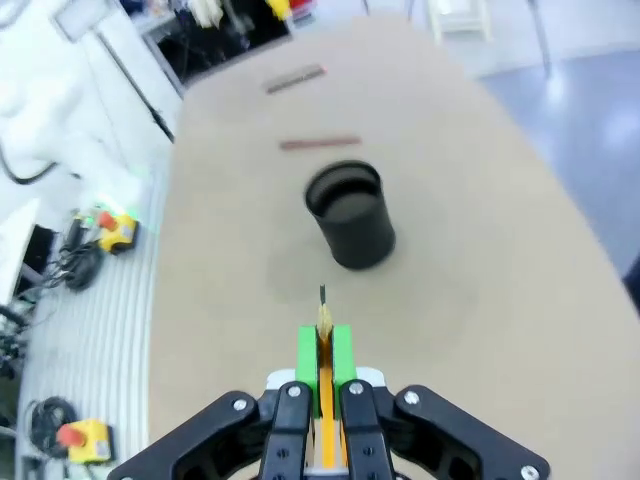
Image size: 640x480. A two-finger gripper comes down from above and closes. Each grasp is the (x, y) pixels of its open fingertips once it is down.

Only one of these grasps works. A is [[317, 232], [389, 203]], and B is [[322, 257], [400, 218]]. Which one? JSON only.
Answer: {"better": "A", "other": "slips"}

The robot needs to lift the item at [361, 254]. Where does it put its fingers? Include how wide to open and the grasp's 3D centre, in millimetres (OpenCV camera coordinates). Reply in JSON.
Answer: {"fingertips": [[316, 231], [389, 203]], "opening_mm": 90, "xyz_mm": [37, -38, 411]}

